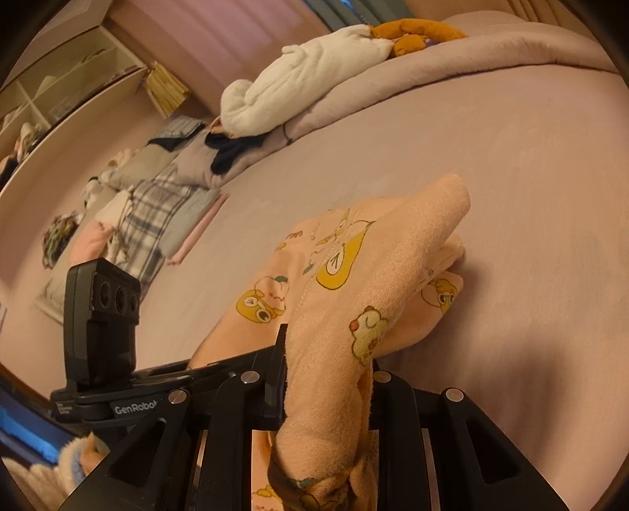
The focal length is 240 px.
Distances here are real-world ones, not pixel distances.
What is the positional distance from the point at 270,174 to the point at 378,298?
0.532 meters

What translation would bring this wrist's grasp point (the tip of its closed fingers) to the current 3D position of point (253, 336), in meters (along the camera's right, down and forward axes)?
(-0.041, 0.007, 0.027)

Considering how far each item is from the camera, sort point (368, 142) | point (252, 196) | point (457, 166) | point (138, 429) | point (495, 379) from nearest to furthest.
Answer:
1. point (138, 429)
2. point (495, 379)
3. point (457, 166)
4. point (368, 142)
5. point (252, 196)

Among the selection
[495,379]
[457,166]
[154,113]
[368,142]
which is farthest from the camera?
[154,113]

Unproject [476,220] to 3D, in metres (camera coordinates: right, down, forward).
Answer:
(0.123, -0.038, 0.151)

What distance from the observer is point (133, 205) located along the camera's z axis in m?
0.736

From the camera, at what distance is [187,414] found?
6.0 centimetres

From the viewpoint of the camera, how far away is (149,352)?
15.12 inches

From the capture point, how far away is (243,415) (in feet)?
0.198

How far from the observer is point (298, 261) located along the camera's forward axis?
19.7cm

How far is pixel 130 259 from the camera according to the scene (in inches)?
26.27

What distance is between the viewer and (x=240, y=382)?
0.074 m

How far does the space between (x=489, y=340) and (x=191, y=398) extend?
0.471 feet

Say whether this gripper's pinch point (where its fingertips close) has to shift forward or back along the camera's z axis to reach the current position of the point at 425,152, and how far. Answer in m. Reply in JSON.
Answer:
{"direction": "forward", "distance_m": 0.109}

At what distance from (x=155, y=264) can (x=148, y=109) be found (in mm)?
1289

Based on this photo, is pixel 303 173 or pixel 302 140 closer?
pixel 303 173

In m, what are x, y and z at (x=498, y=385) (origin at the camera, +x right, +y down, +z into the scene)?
(0.095, 0.059, 0.088)

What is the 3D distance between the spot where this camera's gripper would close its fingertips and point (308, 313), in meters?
0.050

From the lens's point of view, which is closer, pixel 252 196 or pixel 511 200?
pixel 511 200

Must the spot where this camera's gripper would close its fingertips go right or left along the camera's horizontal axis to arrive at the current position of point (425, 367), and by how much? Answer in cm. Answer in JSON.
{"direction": "right", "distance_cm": 6.3}

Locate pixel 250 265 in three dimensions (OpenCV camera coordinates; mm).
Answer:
(-82, -8, 317)

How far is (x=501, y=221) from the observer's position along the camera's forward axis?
0.136m

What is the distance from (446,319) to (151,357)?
0.472 metres

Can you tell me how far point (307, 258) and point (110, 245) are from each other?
2.683ft

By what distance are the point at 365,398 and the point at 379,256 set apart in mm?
45

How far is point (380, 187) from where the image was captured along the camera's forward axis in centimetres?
24.7

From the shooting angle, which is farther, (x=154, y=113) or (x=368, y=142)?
(x=154, y=113)
